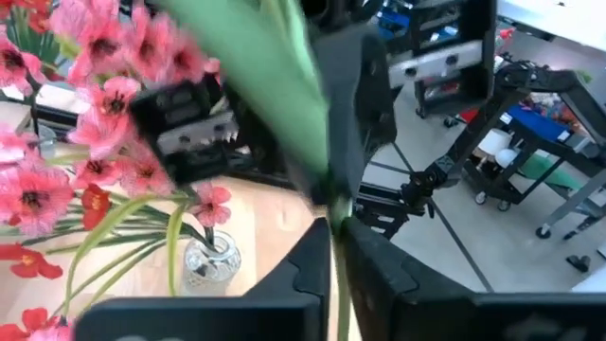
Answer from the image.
The surface at [531, 150] is how far from the camera (millimetres)?
=> Maybe 2976 mm.
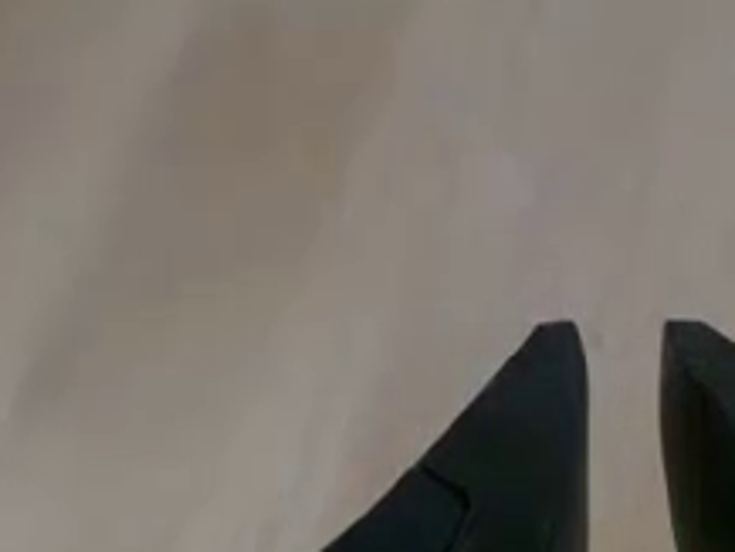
The surface at [11, 147] is how far from the camera (millimetres)?
=> Maybe 272 mm.
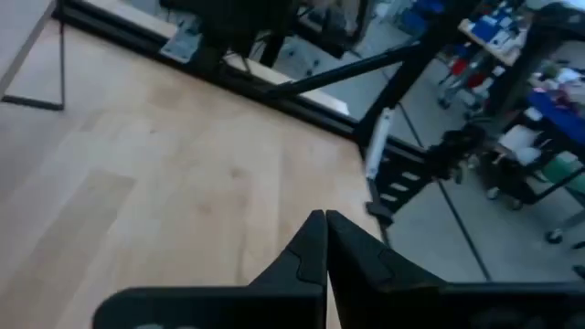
The surface at [450, 200] is how far from the camera (millimetres)?
=> Maybe 2574 mm.
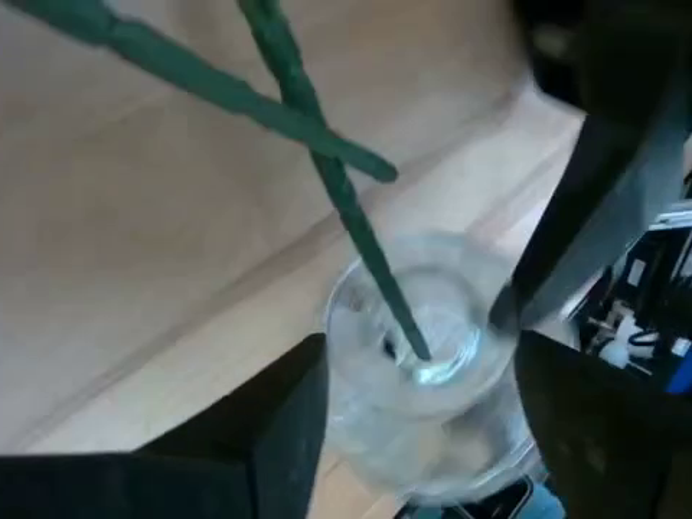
The surface at [41, 67] is how far from the camera (millimetres)?
=> Maybe 75 mm.
